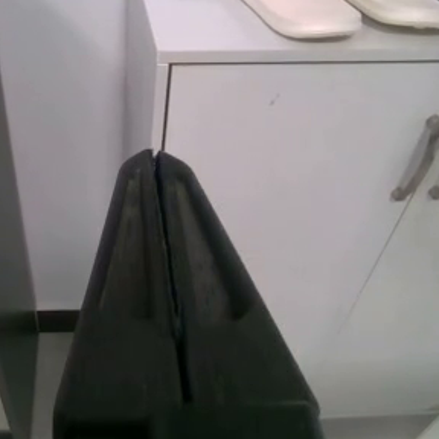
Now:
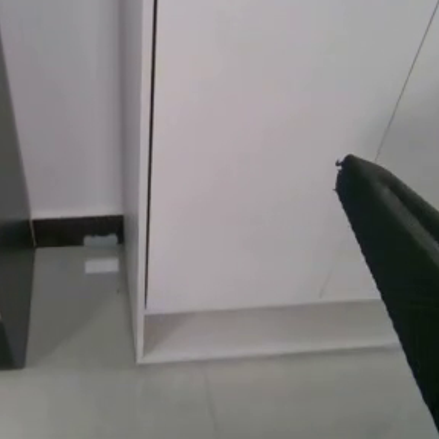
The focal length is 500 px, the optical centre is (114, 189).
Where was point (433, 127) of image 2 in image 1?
[388, 308]
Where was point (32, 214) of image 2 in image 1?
[37, 305]
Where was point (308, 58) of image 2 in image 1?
[279, 269]
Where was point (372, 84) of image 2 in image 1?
[335, 284]
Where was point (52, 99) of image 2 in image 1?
[60, 221]
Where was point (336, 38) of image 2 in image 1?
[303, 257]
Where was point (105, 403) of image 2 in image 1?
out of view
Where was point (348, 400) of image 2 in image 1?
out of view
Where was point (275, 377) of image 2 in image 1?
out of view
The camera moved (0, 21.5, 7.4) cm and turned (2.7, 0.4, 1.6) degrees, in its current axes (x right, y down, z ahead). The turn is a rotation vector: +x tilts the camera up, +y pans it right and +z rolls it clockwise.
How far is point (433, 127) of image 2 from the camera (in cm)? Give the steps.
Same point in image 1: (388, 308)
Lens distortion: small
Corrected for the turn = (388, 308) rotated by (-2.7, -0.4, -1.6) degrees = (390, 325)
Disparity in y = 325 − 127 = 198 px
Pixels from centre = 325 − 189 = 136 px
Depth = (focal length × move down − pixels from centre × move ahead) ÷ disparity = (500 × 21.5 − 136 × 7.4) ÷ 198 = (10750 − 1006.4) ÷ 198 = 9743.6 ÷ 198 = 49.2 cm
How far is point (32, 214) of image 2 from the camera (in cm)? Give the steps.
Same point in image 1: (37, 305)
Lens distortion: small
Corrected for the turn = (37, 305) rotated by (-2.7, -0.4, -1.6) degrees = (36, 332)
Disparity in y = 332 − 214 = 118 px
Pixels from centre = 332 − 189 = 143 px
Depth = (focal length × move down − pixels from centre × move ahead) ÷ disparity = (500 × 21.5 − 143 × 7.4) ÷ 118 = (10750 − 1058.2) ÷ 118 = 9691.8 ÷ 118 = 82.1 cm
